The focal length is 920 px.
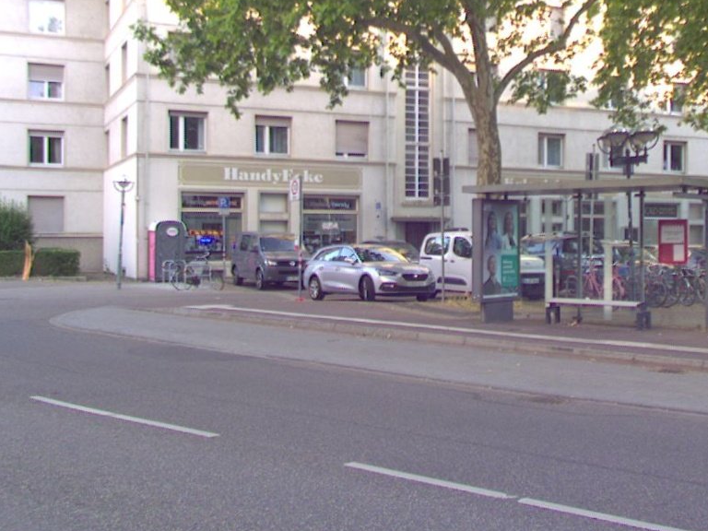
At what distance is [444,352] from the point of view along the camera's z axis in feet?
46.7

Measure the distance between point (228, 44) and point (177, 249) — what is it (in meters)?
11.9

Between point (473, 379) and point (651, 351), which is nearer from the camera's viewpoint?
point (473, 379)

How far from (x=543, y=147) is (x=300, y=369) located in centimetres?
3307

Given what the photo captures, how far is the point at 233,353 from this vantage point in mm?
14151

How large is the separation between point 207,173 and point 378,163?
7555 millimetres

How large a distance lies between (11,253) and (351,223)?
45.1 feet

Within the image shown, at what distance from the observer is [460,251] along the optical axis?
86.1 feet

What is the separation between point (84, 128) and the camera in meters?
43.8

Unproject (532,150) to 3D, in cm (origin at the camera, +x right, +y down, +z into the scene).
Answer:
(846, -526, 4293)

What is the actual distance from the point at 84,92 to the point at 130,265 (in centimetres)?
1117

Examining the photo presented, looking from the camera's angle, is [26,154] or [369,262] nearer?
[369,262]

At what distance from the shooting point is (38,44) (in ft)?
141

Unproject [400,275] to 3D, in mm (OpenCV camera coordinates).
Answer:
(1123, 205, 21883)

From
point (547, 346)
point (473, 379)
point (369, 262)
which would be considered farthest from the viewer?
point (369, 262)

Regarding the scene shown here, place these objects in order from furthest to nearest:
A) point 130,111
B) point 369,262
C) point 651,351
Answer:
point 130,111 > point 369,262 > point 651,351

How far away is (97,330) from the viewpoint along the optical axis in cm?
1749

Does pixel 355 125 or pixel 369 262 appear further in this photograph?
pixel 355 125

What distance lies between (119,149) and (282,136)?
23.0 ft

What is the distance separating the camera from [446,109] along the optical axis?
135ft

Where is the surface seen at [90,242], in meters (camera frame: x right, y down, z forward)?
(-12.38, -1.07, 44.07)

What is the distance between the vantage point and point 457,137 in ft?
136

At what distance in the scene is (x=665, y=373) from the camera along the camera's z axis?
12.0 metres
